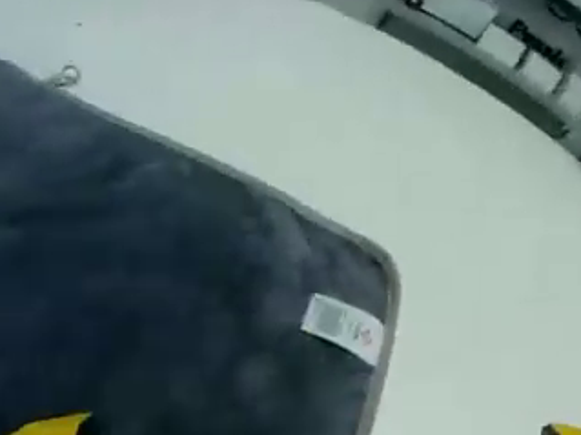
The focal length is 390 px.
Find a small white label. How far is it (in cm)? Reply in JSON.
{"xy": [332, 321], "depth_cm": 23.0}
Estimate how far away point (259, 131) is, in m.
0.336
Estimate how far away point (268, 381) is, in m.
0.190
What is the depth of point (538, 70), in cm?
169.1
